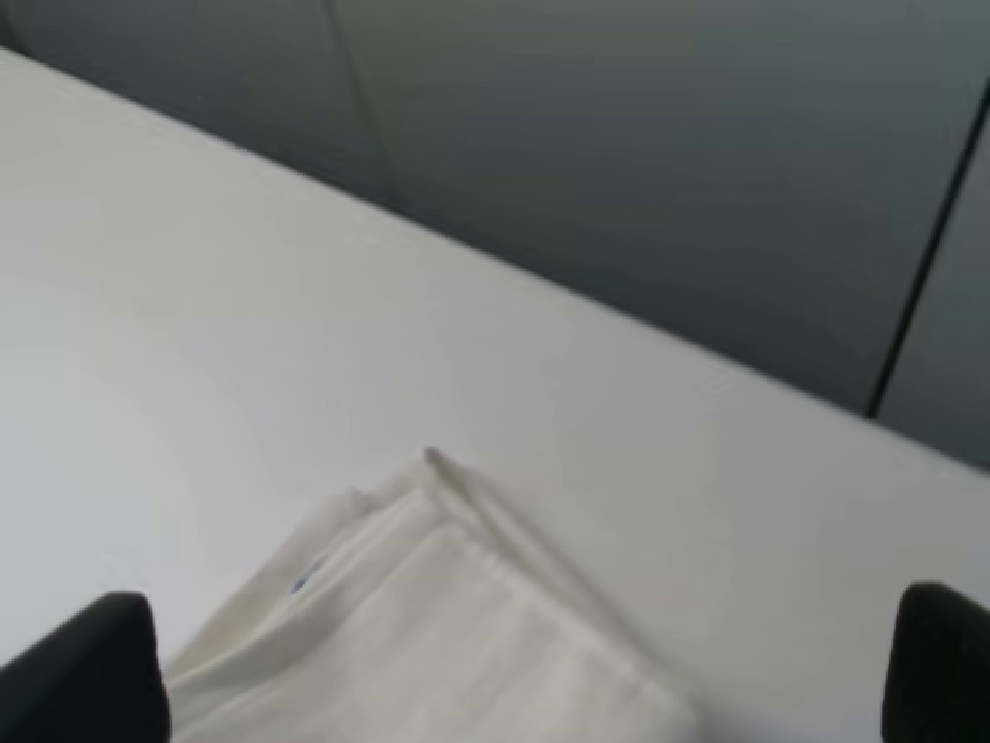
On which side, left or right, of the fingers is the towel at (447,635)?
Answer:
It's left for the towel at (447,635).
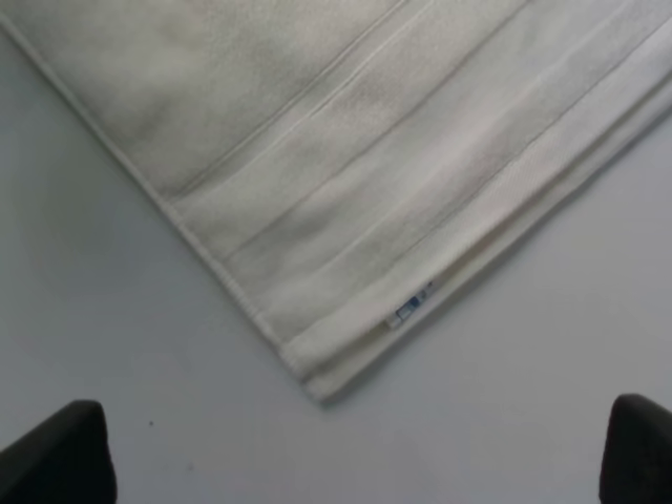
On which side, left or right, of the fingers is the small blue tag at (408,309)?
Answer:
It's right for the small blue tag at (408,309).
